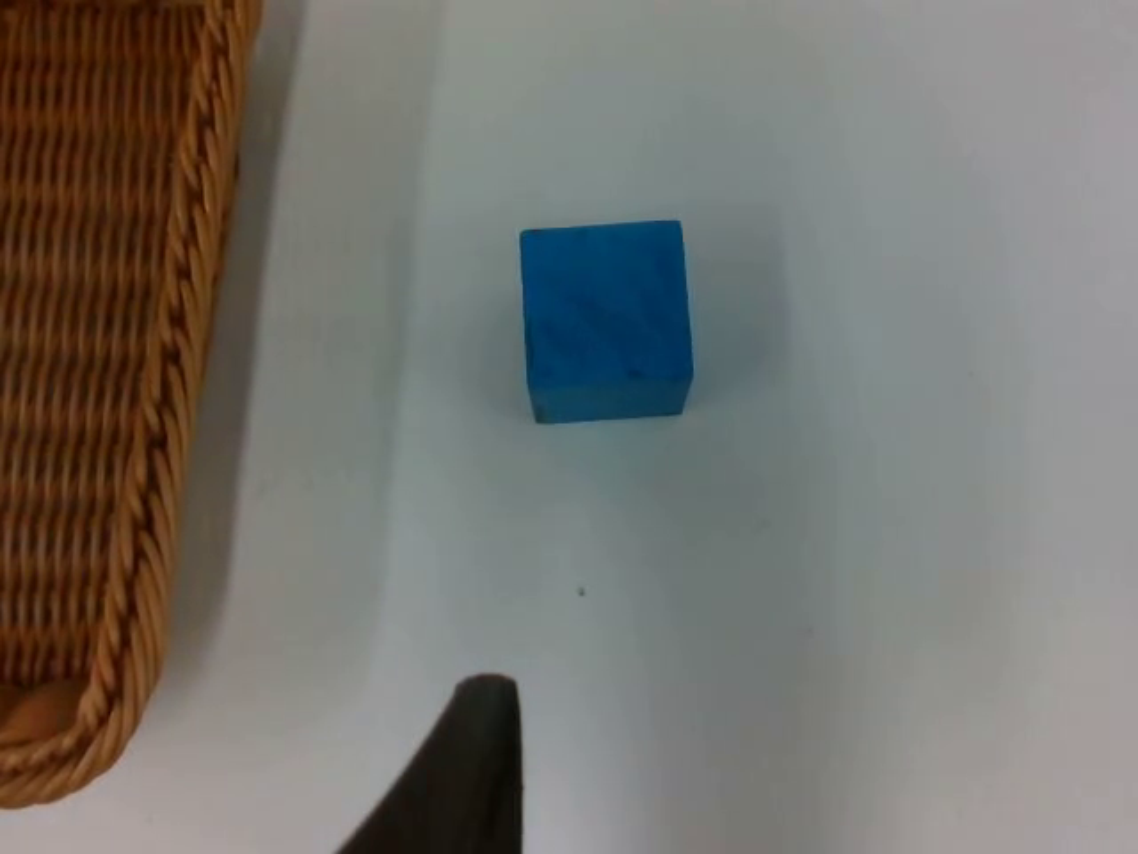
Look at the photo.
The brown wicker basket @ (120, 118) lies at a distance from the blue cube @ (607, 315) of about 7.6 inches.
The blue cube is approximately 1.9 inches in width.
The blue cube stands 2.1 inches high.
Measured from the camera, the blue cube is 12.6 inches away.
